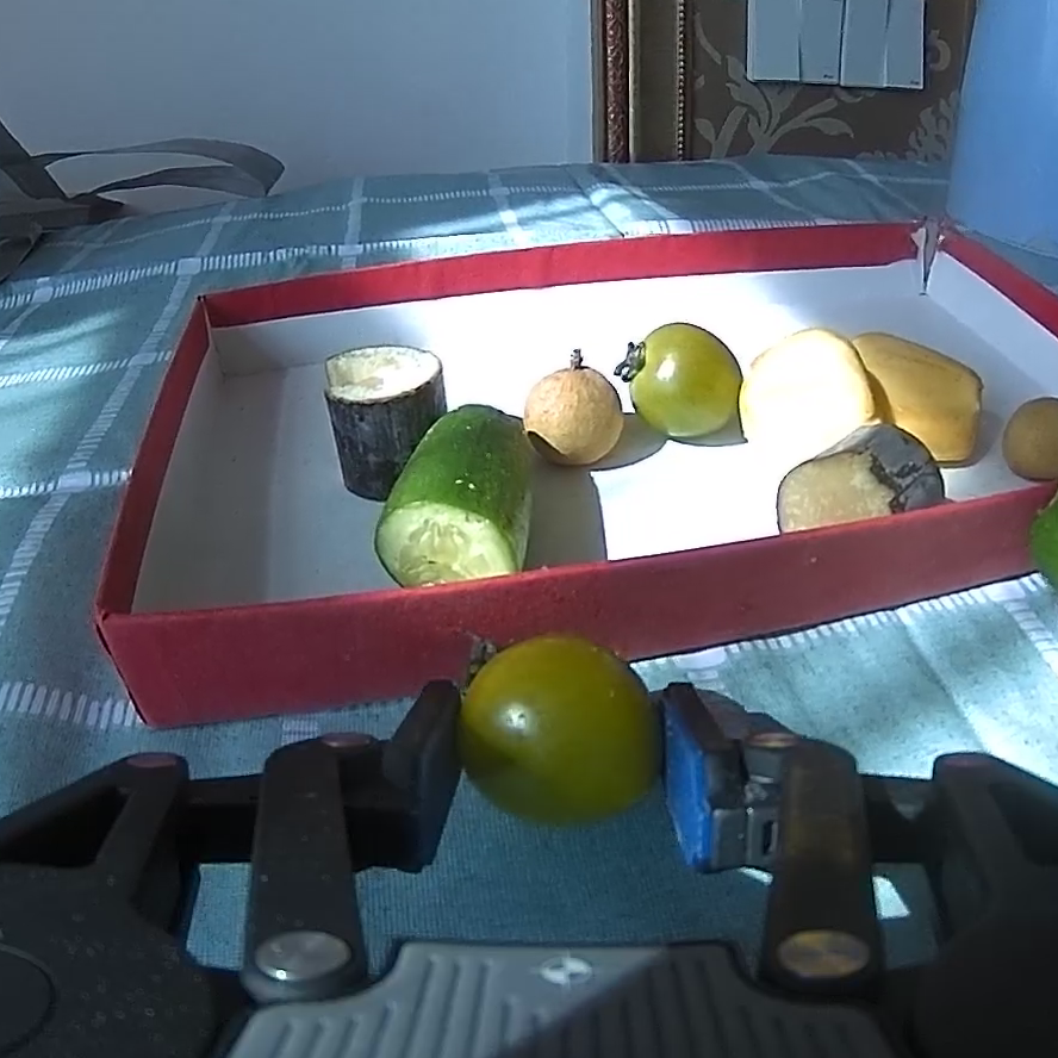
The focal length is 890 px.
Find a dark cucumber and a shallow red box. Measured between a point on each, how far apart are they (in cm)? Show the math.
Dark cucumber: pixel (456, 516), depth ≈ 19.0 cm
Shallow red box: pixel (237, 634), depth ≈ 16.6 cm
Gap across the image ≈ 4.7 cm
Depth gap = 19.0 − 16.6 = 2.4 cm
Straight-line distance = √(gap across the image² + depth gap²) = √(4.7² + 2.4²) = 5.3 cm
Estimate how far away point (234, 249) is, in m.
0.47
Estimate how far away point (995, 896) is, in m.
0.07
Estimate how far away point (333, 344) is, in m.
0.33
